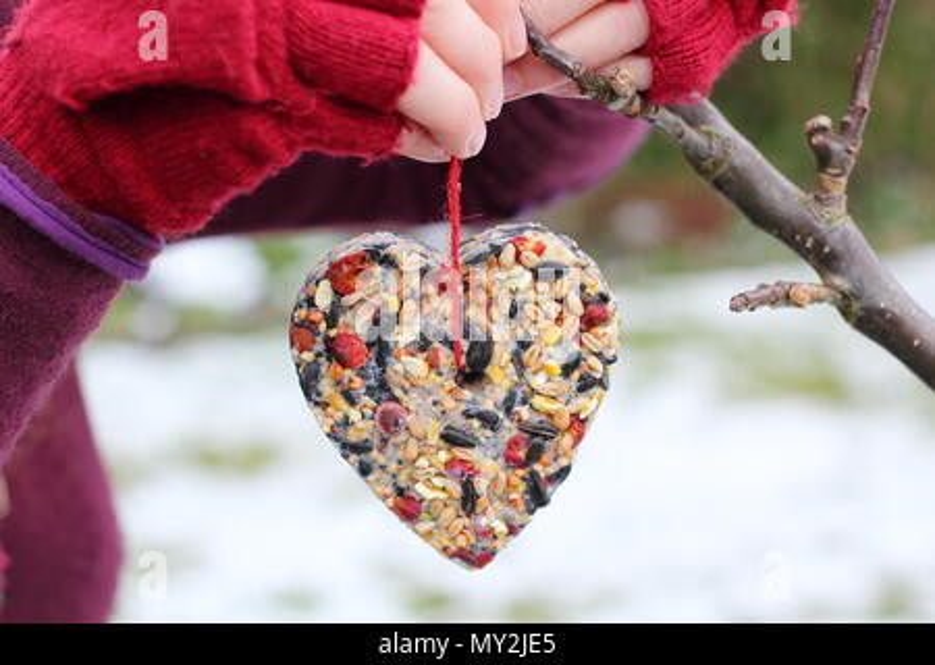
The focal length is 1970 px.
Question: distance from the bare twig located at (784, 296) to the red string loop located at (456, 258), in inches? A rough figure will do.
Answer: 4

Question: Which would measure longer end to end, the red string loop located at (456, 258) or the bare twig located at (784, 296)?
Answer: red string loop

